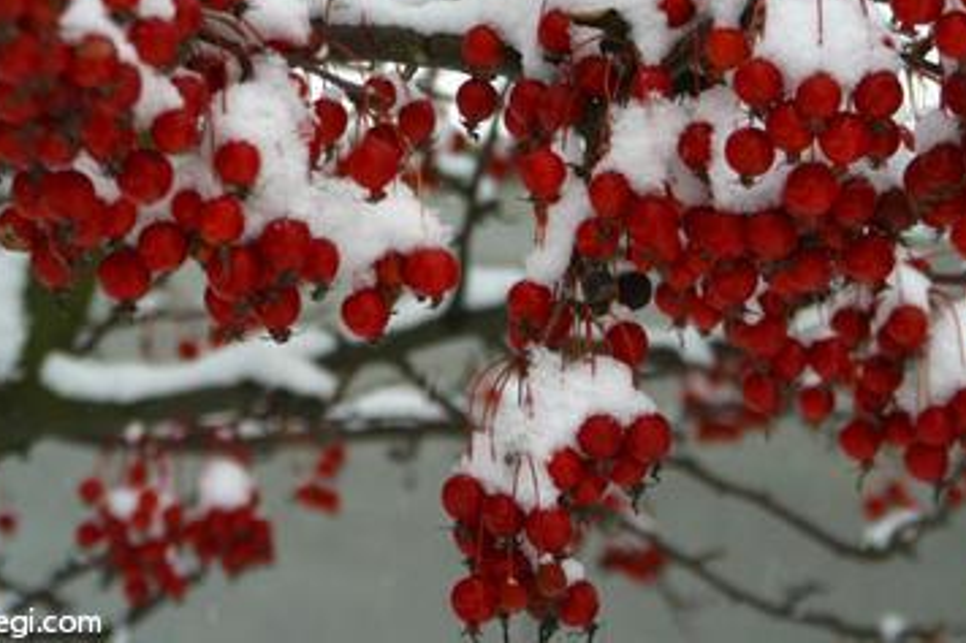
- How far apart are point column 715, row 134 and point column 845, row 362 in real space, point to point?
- It comes to 116 mm.
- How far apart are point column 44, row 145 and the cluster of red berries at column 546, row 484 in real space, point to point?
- It comes to 130 mm.
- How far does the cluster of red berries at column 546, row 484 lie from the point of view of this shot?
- It's about 440 mm away.
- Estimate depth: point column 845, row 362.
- The depth is 523 mm.
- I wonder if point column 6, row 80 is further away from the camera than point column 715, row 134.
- no
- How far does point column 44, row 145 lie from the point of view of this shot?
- I'd estimate 366 mm.
